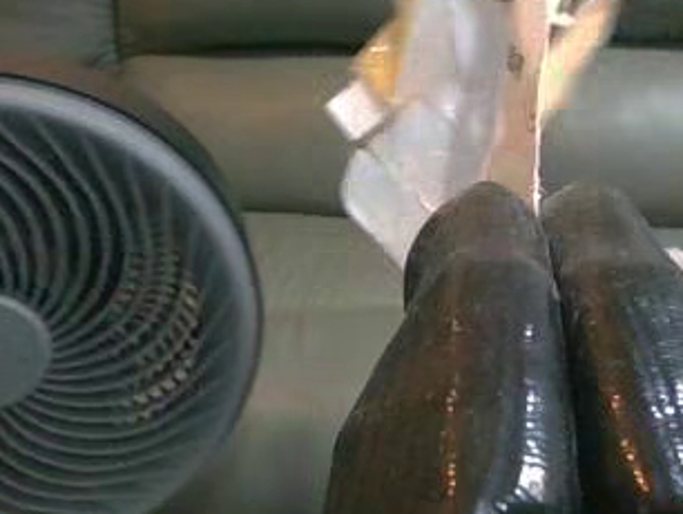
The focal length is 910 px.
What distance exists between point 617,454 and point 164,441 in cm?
47.0

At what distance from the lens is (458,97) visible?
0.161 meters

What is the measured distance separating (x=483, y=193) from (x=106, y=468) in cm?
45.0

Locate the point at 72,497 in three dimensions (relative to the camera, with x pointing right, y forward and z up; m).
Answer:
(-0.140, 0.512, -0.125)

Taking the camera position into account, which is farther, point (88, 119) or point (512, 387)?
point (88, 119)

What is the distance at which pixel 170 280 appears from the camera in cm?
47.4

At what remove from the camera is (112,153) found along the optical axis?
43.8 cm

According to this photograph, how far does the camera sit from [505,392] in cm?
6.0

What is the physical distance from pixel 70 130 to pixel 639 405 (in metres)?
0.405

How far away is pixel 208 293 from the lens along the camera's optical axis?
0.480 meters

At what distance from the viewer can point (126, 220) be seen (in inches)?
17.95

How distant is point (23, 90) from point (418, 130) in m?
0.308

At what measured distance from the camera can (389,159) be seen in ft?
0.565

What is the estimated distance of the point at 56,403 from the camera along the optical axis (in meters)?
0.487

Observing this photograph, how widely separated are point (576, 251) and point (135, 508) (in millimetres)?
479

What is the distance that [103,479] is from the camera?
510 mm

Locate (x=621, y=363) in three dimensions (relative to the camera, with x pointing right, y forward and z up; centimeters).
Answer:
(2.0, 6.3, -0.8)

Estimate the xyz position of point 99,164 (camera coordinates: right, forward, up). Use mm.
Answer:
(-113, 441, 44)
